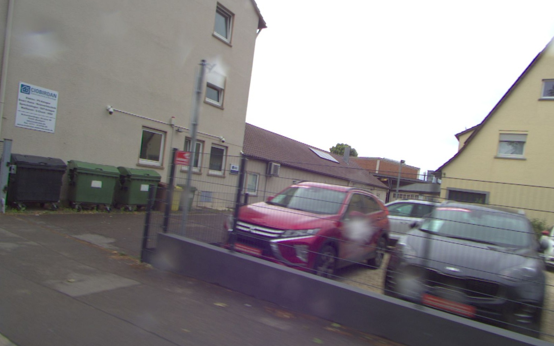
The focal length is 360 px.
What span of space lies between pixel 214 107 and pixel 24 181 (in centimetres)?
835

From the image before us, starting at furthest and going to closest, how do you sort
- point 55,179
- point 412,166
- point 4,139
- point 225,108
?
point 412,166
point 225,108
point 55,179
point 4,139

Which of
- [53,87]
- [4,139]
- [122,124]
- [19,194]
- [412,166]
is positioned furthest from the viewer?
[412,166]

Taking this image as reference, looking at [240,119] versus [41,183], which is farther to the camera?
[240,119]

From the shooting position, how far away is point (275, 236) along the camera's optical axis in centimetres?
513

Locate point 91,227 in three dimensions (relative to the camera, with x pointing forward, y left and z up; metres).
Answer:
(8.74, 4.44, -1.28)

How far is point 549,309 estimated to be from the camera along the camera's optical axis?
5890 millimetres

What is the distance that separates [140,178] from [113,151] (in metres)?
1.46

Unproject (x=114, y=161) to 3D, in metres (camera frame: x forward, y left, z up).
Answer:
(12.90, 5.68, 0.37)

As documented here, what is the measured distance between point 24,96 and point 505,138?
2001 centimetres

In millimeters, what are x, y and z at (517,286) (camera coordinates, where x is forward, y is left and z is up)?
(3497, -2465, -1119)

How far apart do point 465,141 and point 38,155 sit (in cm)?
2252

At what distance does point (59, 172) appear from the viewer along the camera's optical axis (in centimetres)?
1047

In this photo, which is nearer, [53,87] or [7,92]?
[7,92]

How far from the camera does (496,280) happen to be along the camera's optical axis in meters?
3.64

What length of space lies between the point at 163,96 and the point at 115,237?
7666 millimetres

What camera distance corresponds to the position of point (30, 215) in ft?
31.3

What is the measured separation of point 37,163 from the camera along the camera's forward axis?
9.94m

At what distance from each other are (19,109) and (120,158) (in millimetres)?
3288

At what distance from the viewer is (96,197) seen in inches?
443

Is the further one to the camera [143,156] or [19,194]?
[143,156]

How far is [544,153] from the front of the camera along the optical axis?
1670cm

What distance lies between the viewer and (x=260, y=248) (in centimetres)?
522
